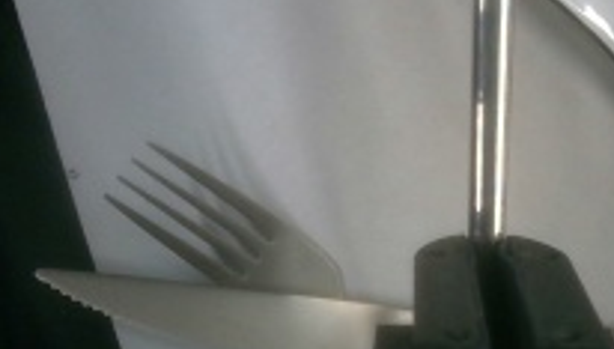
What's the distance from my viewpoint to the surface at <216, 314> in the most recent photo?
17.1cm
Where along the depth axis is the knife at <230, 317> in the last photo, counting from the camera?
17.0cm
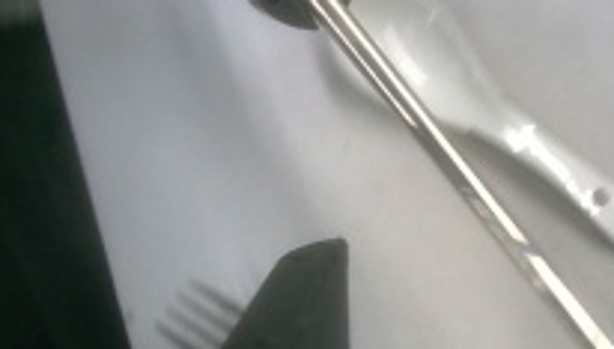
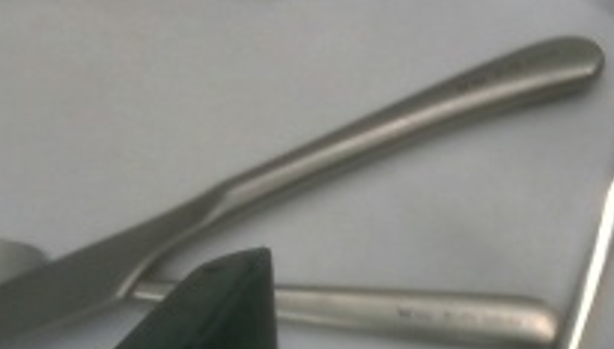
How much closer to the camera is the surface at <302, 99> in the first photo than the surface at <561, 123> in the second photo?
4.5cm
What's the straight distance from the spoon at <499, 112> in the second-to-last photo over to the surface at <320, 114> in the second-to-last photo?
6.6cm
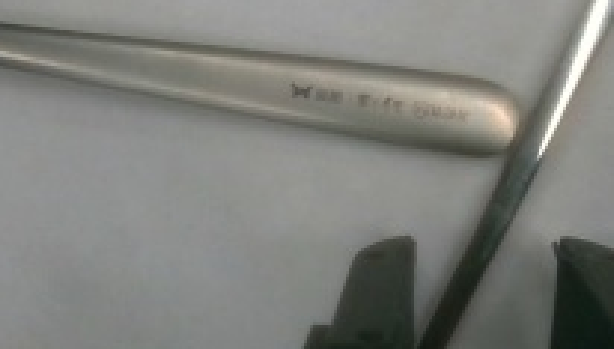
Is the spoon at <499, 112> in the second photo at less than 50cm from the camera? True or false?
true
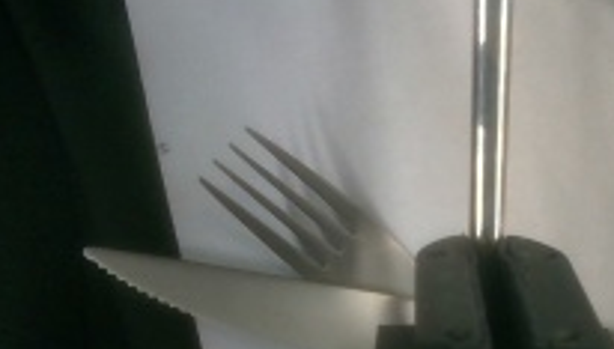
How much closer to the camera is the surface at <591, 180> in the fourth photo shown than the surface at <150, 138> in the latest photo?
8.0cm
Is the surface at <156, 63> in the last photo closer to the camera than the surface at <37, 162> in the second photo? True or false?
true
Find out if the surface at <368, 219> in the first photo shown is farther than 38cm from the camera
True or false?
false
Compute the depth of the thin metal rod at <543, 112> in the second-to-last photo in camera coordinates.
10.9cm
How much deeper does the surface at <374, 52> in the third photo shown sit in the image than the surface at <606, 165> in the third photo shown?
3.1cm
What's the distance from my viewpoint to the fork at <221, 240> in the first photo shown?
18.0cm
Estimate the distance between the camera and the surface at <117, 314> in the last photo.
20.5cm
